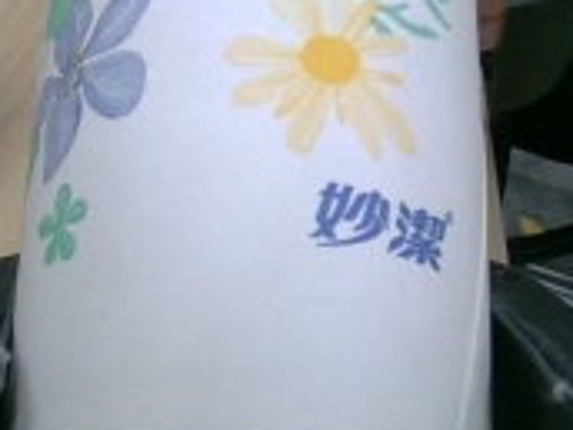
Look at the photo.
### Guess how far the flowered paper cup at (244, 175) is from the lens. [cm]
6.3cm

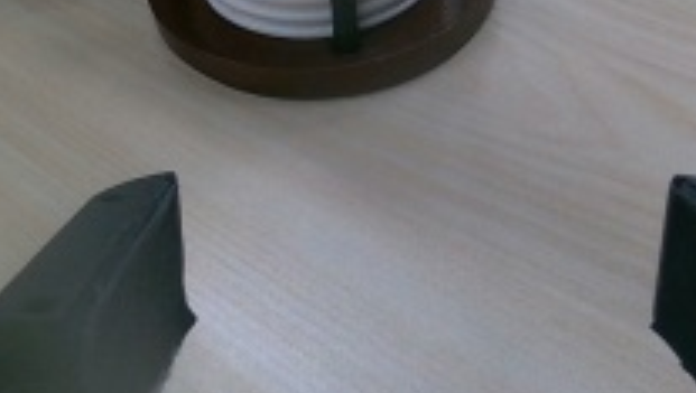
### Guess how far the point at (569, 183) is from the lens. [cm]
17.5cm

